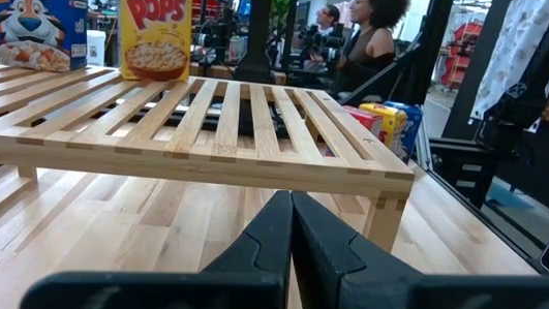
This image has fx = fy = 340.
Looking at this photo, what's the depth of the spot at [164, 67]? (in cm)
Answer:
about 36 cm
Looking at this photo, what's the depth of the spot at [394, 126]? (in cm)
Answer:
about 59 cm
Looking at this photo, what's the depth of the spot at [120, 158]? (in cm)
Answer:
about 18 cm
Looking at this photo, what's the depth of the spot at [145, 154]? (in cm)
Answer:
about 18 cm
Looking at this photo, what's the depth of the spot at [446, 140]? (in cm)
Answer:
about 84 cm
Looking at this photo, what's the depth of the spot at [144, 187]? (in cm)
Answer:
about 48 cm
